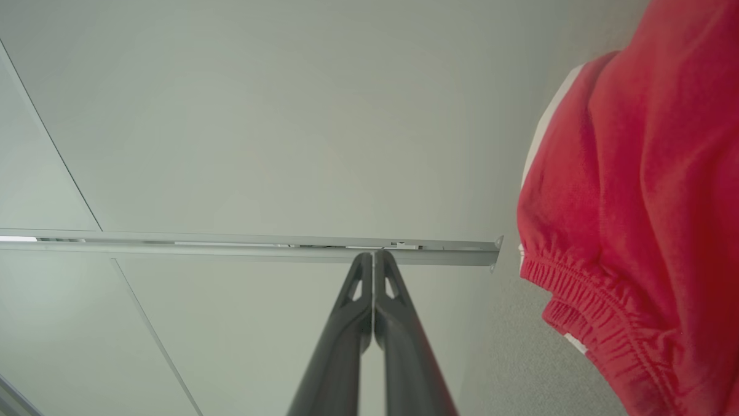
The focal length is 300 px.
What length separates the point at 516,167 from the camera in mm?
637

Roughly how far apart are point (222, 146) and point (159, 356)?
823mm

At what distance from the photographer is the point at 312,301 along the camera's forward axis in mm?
826

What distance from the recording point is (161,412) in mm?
1046

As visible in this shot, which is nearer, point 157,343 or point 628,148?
point 628,148

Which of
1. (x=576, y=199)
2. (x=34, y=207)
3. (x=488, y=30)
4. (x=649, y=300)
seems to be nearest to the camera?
(x=649, y=300)

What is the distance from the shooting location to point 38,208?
0.735 metres

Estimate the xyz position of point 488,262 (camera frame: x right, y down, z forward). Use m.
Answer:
(0.295, 0.137, 0.749)

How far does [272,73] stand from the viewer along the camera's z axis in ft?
1.877

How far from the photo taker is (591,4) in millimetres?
252

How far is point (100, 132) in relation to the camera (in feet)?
2.092

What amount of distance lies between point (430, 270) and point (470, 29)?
51.6cm

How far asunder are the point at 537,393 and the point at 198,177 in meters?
0.717

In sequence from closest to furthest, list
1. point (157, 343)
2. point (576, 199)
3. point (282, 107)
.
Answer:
point (576, 199) < point (282, 107) < point (157, 343)

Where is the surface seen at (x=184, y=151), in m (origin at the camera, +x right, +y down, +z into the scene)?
(-0.393, -0.120, 0.650)

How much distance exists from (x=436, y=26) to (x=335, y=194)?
0.366 meters

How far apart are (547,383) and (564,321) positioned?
5.52 inches

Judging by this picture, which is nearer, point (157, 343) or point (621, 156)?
point (621, 156)

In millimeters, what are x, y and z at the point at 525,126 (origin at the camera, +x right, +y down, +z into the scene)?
(298, -155, 592)

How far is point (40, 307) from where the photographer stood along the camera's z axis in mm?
868

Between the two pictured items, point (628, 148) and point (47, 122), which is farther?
point (47, 122)

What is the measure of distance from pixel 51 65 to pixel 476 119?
82.3cm

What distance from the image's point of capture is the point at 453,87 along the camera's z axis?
0.571 m
